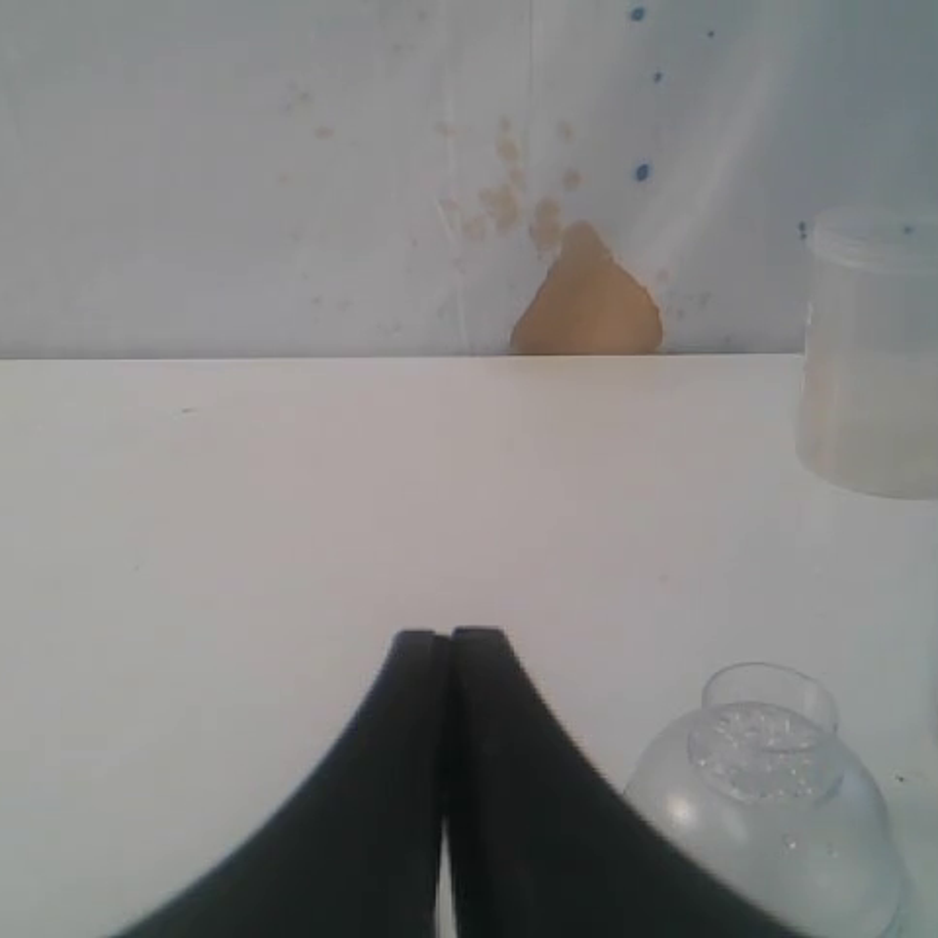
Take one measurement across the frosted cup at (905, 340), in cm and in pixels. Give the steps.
Real size ≈ 15.3 cm
Endpoints: (897, 497), (913, 208)
Apparent size = √((913 − 897)² + (497 − 208)²) = 289 px
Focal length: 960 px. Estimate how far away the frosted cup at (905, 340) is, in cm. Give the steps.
Distance = focal length × real size / apparent size = 960 × 15.3 / 289 = 50.8 cm
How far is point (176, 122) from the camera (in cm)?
64.9
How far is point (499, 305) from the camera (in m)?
0.698
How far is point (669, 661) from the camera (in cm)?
41.0
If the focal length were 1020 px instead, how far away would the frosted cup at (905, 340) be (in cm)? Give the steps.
Distance = focal length × real size / apparent size = 1020 × 15.3 / 289 = 54.0 cm
